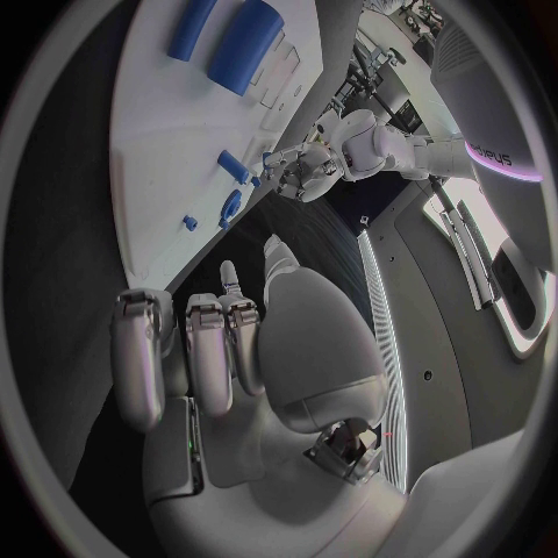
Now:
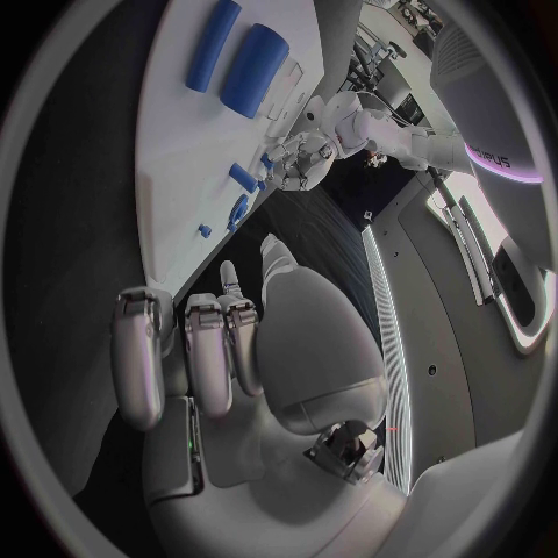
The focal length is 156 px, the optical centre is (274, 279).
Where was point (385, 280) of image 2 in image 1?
[380, 285]
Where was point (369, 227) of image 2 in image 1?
[365, 232]
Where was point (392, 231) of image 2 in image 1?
[388, 237]
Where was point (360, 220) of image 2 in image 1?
[356, 224]
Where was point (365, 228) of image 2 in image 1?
[361, 233]
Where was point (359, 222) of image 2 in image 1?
[355, 226]
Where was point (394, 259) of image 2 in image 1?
[390, 264]
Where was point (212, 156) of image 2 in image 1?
[197, 138]
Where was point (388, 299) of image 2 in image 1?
[384, 303]
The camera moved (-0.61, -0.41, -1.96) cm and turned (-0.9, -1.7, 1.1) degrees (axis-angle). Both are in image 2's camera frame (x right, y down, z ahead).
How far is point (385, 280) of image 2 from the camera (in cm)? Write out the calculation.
Match in image 1: (380, 285)
Lens distortion: too large to triangulate
Estimated depth ~ 182.8 cm
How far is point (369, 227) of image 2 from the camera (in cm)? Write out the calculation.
Match in image 1: (365, 232)
Lens distortion: too large to triangulate
Estimated depth ~ 271.4 cm
